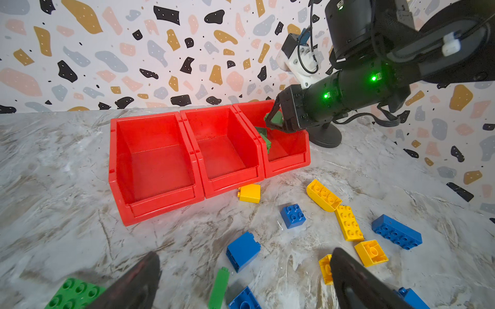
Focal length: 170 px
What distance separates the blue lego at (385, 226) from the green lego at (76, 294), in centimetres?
46.5 centimetres.
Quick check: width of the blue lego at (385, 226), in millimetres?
36 millimetres.
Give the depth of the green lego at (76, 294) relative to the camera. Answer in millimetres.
202 millimetres.
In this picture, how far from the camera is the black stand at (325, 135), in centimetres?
49.1 centimetres.
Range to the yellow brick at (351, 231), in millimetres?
312 millimetres.
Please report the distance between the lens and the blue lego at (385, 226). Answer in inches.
12.2 inches.
